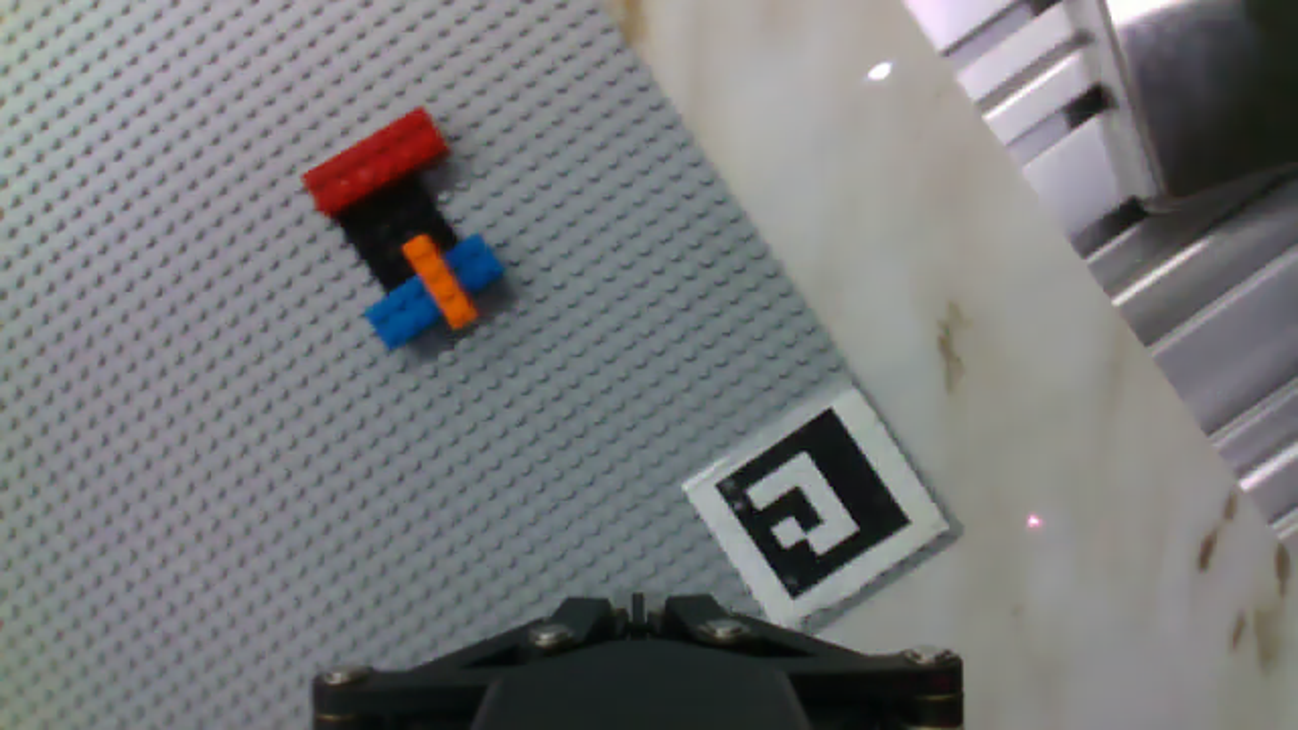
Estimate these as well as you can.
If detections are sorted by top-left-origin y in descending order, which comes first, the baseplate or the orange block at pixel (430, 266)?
The baseplate.
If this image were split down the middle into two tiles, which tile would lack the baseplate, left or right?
Right.
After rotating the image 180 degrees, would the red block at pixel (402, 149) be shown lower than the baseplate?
Yes.
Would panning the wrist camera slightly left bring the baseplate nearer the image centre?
Yes.
